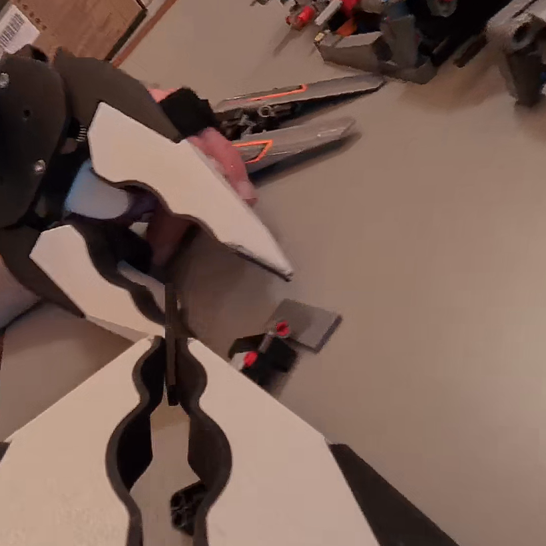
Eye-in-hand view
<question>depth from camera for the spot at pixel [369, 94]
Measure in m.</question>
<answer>0.302 m</answer>
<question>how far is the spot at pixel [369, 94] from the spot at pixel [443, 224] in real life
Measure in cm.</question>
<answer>11.4 cm</answer>
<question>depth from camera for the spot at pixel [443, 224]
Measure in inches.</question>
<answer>8.3 in</answer>
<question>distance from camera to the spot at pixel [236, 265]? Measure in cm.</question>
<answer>27.4 cm</answer>
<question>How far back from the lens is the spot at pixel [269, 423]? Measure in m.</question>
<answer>0.097 m</answer>
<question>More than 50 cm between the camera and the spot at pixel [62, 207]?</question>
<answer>no</answer>
